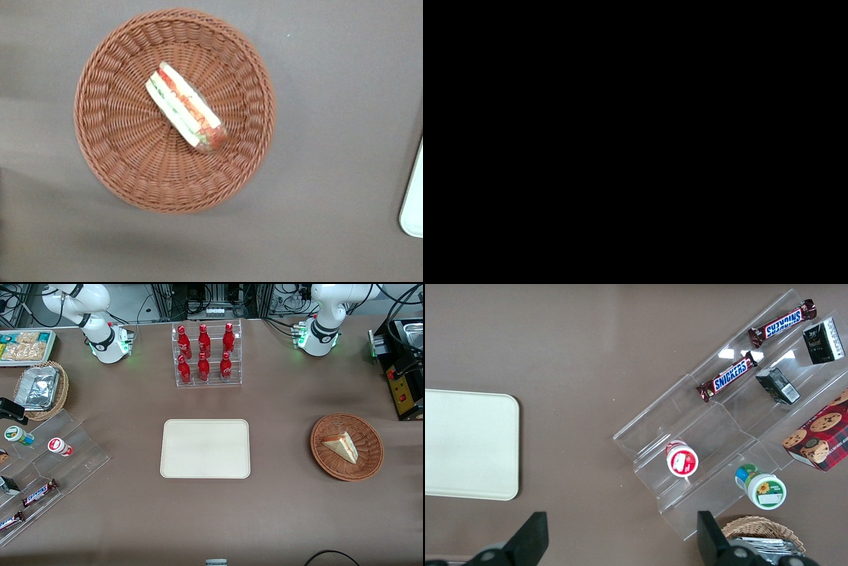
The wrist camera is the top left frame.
closer to viewer the sandwich at pixel (x=185, y=107) vs the basket at pixel (x=114, y=145) = The sandwich.
estimated width of the sandwich at pixel (x=185, y=107) = 5.1cm.
true distance the basket at pixel (x=114, y=145) to the sandwich at pixel (x=185, y=107) = 15.3cm.
the basket at pixel (x=114, y=145) breadth = 29.3cm.
